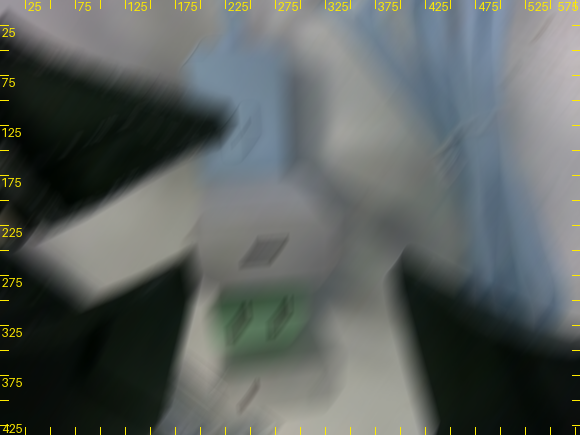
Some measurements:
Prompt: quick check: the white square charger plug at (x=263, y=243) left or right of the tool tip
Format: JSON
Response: {"result": "left"}

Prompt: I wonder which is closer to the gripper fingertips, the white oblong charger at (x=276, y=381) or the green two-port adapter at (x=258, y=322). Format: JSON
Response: {"result": "green two-port adapter"}

